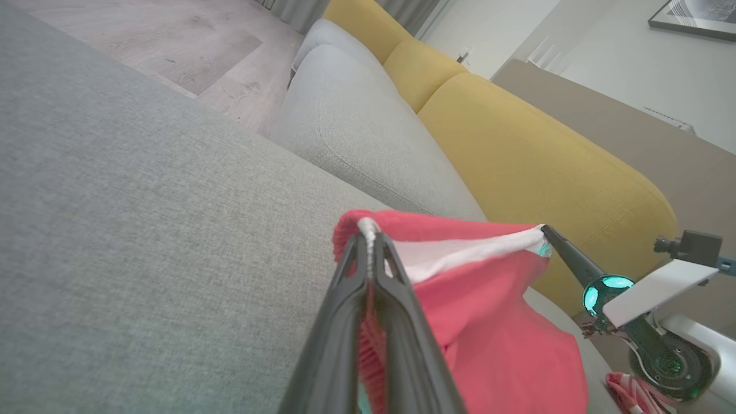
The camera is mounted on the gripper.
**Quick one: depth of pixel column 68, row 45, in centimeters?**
19 centimeters

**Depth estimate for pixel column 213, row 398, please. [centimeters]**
10 centimeters

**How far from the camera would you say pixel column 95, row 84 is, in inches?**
7 inches

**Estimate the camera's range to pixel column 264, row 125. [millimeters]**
1079 millimeters

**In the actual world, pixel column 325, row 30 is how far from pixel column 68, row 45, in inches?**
67 inches

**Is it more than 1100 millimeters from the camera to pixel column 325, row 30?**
Yes

